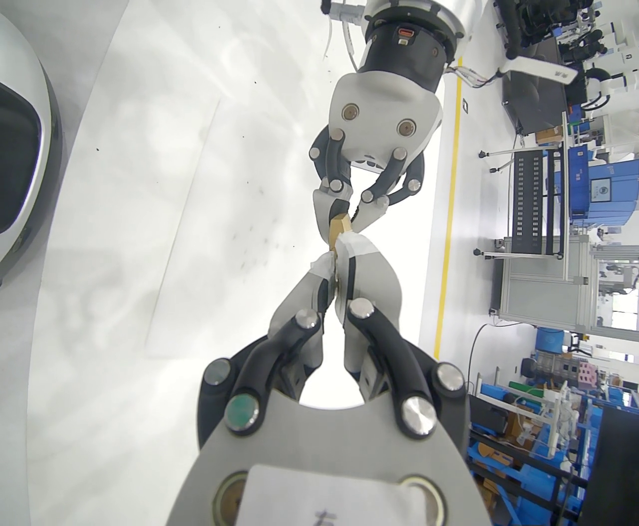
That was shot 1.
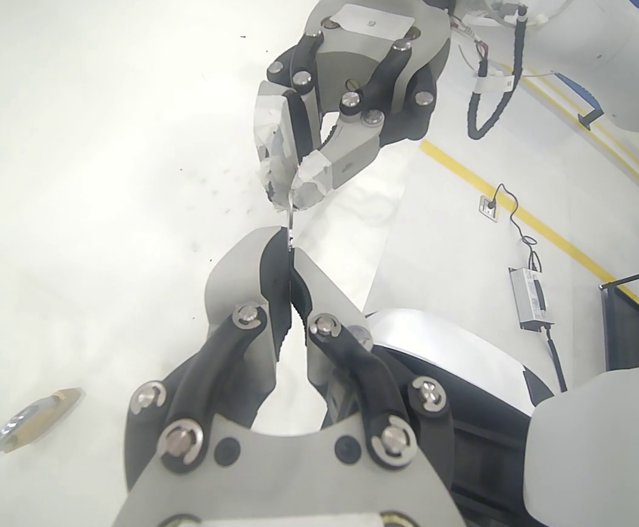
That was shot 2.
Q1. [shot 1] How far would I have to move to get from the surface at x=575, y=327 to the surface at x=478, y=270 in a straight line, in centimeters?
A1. Around 103.7cm.

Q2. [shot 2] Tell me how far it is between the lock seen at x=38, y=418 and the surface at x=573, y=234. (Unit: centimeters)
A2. Around 241.6cm.

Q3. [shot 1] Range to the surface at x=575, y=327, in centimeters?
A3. Around 218.5cm.

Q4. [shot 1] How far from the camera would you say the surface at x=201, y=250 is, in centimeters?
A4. Around 25.8cm.

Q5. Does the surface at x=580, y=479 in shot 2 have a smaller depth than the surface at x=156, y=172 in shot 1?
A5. No.

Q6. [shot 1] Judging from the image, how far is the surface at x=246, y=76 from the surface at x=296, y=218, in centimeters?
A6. Around 18.7cm.

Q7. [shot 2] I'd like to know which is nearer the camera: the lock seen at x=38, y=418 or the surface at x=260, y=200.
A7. The lock seen at x=38, y=418.

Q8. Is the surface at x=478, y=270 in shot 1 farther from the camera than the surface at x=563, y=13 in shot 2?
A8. Yes.

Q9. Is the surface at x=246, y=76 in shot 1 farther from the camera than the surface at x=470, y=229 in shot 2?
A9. No.

